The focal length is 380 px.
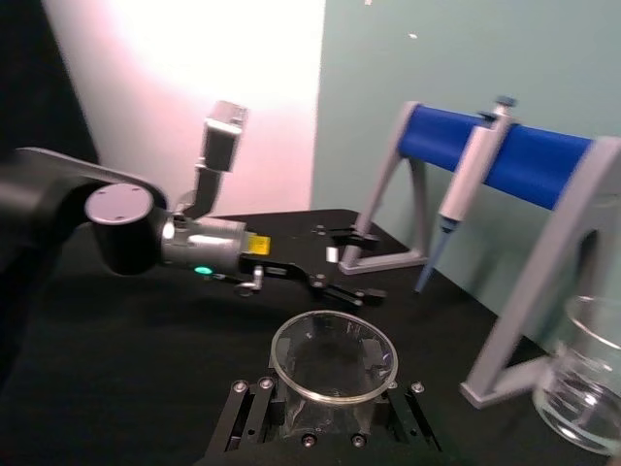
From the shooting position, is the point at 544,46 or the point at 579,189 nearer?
the point at 579,189

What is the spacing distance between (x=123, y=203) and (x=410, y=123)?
1.288 feet

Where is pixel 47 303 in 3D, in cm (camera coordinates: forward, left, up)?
(48.7, 33.5, -9.0)

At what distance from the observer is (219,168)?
0.303 m

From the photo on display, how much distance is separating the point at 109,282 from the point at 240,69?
0.659m

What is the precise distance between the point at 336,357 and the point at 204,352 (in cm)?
30.6

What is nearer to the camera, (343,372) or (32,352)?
(343,372)

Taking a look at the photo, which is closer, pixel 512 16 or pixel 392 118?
pixel 512 16

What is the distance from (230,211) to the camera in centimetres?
113.5

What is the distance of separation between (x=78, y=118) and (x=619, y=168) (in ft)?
3.213

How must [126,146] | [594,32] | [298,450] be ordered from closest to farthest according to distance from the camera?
[298,450] < [594,32] < [126,146]

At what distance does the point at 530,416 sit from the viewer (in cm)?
38.4

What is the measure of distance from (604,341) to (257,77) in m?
0.919

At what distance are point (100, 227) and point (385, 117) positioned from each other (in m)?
0.597

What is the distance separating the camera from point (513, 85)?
1.627 feet

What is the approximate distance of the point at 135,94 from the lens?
3.049 ft

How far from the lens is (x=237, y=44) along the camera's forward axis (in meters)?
0.943

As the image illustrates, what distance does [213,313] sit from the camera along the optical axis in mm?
498

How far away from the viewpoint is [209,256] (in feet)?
1.231

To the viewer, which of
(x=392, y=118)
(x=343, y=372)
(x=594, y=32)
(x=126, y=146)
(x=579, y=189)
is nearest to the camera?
(x=343, y=372)

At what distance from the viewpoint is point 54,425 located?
1.087 ft

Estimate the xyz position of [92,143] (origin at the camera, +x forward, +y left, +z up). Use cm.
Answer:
(92.3, 52.4, 21.9)

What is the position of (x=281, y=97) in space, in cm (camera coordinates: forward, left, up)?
(103.1, 7.1, 36.7)
